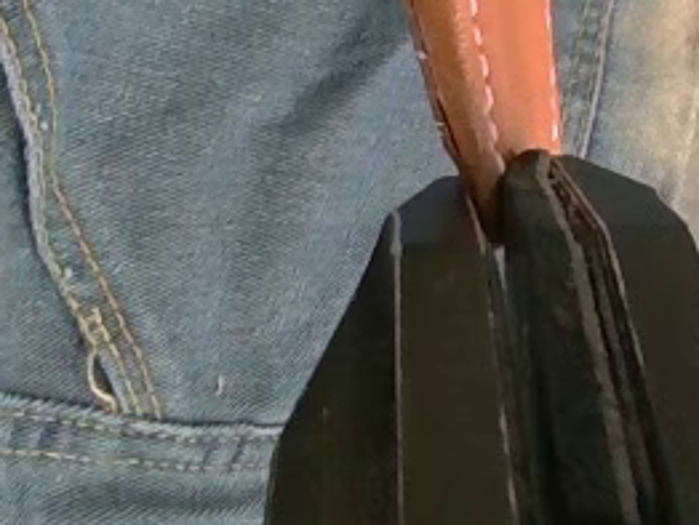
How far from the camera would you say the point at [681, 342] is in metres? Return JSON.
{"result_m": 0.067}
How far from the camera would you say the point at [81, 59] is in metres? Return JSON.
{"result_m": 0.183}
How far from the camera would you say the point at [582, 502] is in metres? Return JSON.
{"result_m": 0.061}
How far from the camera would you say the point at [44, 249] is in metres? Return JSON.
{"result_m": 0.189}
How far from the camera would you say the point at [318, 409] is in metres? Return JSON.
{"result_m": 0.067}
